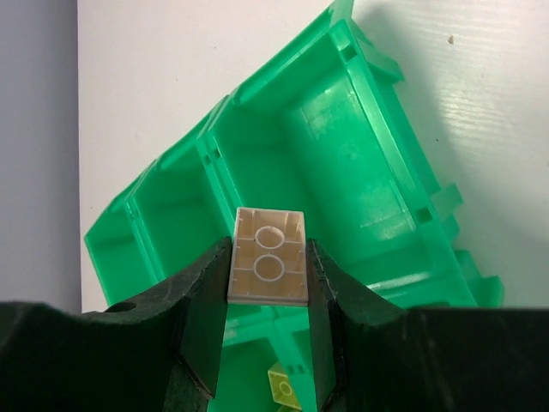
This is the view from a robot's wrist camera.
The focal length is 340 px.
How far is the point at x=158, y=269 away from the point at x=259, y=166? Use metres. Approx. 0.136 metres
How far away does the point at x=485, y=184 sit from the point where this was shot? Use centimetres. Approx. 20.8 centimetres
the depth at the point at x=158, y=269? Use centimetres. Approx. 29.9 centimetres
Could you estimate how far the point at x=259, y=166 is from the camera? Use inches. Approx. 9.8 inches
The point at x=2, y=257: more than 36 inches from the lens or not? No
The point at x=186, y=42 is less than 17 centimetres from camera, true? No
